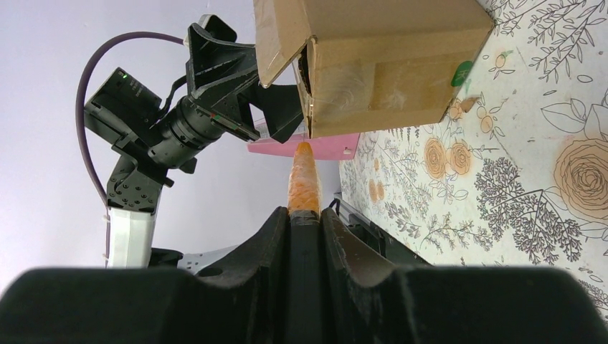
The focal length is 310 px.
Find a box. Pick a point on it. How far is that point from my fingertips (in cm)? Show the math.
Where the fingertips would meet: pixel (305, 213), depth ≈ 14.9 cm
Box: pixel (381, 54), depth ≈ 19.5 cm
Forward = object depth − fingertip depth = 19.5 − 14.9 = 4.6 cm
Right of the fingertips ≈ 4.8 cm
Down from the fingertips ≈ -9.5 cm
Distance = √(forward² + right² + down²) = √(4.6² + 4.8² + (-9.5)²) = 11.6 cm
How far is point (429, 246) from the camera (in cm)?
32.6
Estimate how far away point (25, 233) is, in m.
0.80
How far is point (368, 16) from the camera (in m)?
0.19
